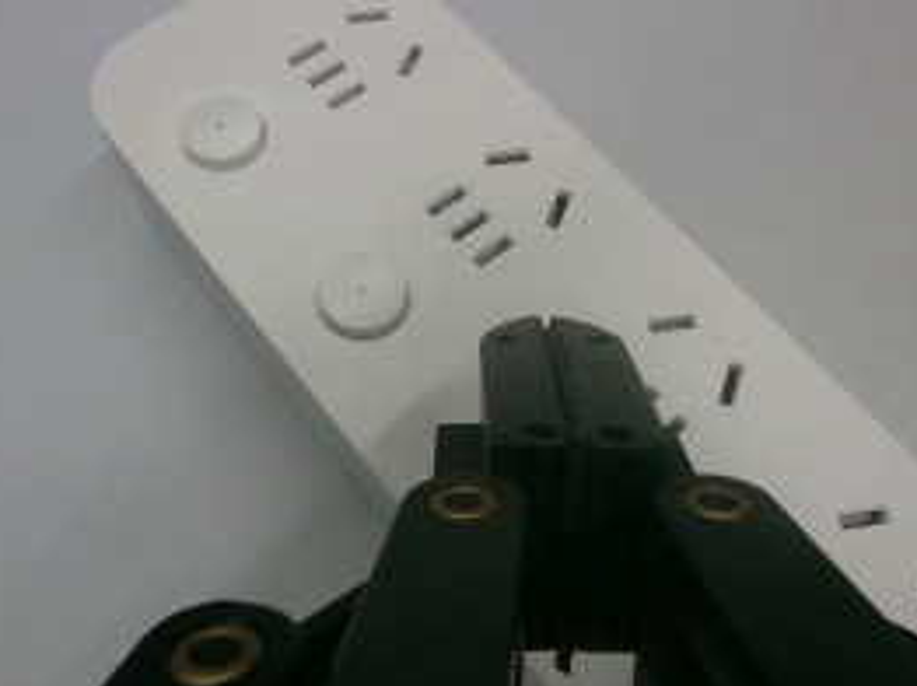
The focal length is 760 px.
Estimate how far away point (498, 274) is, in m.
0.127
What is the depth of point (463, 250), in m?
0.128
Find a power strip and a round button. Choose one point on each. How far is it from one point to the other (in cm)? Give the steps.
Power strip: at (397, 211), depth ≈ 13.0 cm
Round button: at (222, 131), depth ≈ 13.2 cm
Gap across the image ≈ 3.4 cm
Depth gap = 13.2 − 13.0 = 0.2 cm
Total distance = √(gap across the image² + depth gap²) = √(3.4² + 0.2²) = 3.4 cm
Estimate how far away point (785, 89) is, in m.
0.183
